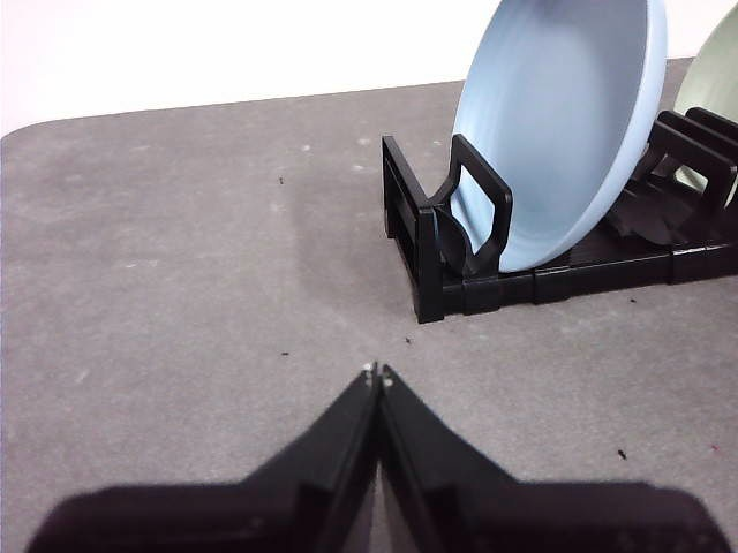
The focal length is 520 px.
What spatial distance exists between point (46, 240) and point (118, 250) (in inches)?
2.89

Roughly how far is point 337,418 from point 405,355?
208mm

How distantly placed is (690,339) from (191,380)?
0.286m

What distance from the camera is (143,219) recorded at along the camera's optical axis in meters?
0.461

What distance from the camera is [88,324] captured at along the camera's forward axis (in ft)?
1.125

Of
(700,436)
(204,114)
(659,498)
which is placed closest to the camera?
(659,498)

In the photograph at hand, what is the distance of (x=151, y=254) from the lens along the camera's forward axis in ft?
1.350

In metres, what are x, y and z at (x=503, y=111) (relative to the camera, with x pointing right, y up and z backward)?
(0.094, 0.125, -0.395)

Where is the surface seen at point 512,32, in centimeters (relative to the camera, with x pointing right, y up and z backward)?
(9.7, 17.6, -37.8)

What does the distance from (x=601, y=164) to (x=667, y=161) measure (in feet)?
0.605

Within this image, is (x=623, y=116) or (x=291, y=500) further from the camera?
(x=623, y=116)

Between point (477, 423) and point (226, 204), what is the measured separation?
1.044ft

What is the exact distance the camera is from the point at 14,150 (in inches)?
24.56

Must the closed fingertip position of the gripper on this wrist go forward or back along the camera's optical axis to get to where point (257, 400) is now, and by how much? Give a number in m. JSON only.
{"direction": "forward", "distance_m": 0.159}

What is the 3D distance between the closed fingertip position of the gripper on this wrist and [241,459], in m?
0.156

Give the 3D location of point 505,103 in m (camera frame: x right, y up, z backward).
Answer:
(0.096, 0.131, -0.393)

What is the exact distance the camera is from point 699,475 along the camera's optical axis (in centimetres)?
23.3

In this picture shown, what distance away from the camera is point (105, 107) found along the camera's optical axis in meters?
0.717

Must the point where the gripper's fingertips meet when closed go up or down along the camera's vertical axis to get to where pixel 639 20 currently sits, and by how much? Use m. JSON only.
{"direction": "up", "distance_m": 0.151}

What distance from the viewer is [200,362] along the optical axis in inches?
12.12

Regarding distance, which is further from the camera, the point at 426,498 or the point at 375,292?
the point at 375,292

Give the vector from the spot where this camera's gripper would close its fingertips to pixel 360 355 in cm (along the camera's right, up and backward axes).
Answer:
(-1.1, -1.6, -18.3)

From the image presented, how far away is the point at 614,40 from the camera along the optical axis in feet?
0.937

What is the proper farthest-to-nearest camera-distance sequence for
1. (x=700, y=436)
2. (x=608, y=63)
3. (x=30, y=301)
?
(x=30, y=301) > (x=608, y=63) > (x=700, y=436)

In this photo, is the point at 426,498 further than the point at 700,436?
No

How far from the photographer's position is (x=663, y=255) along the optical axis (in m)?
0.340

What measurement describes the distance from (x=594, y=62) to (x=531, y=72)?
0.223 feet
